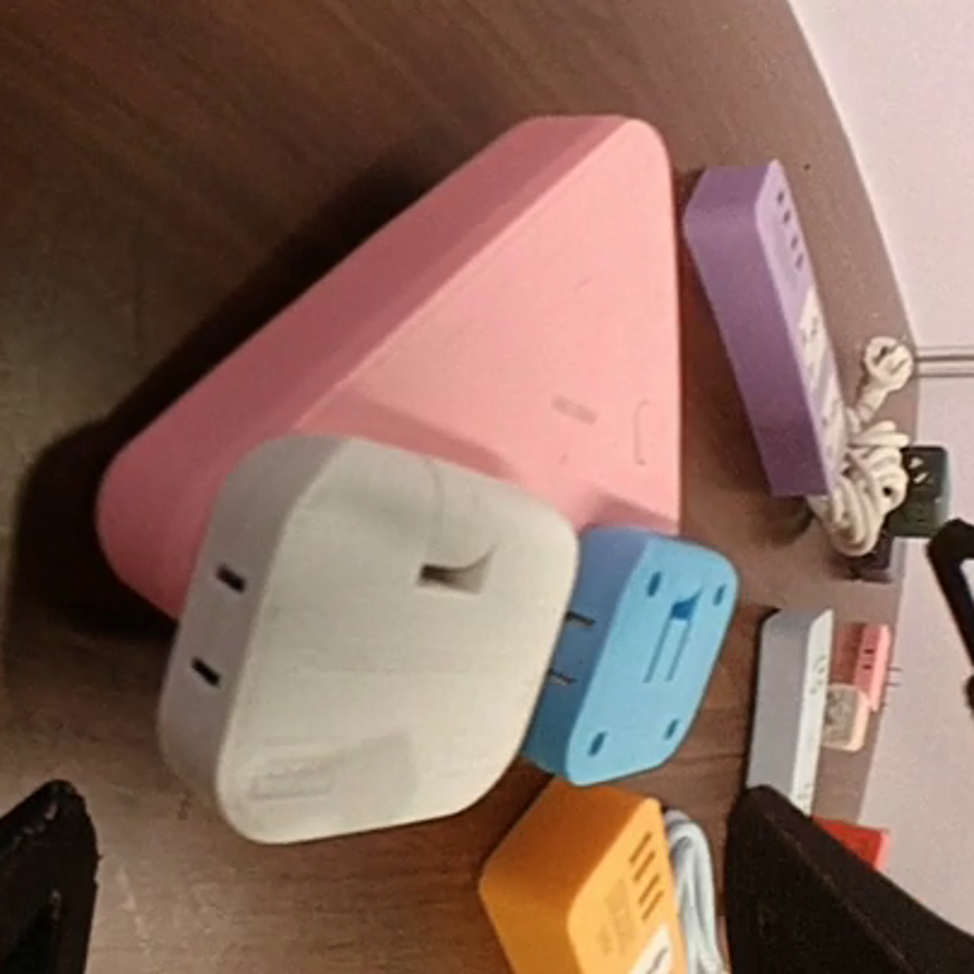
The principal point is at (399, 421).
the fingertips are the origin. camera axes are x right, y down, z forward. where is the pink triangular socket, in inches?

(0.6, -2.7, 1.7)

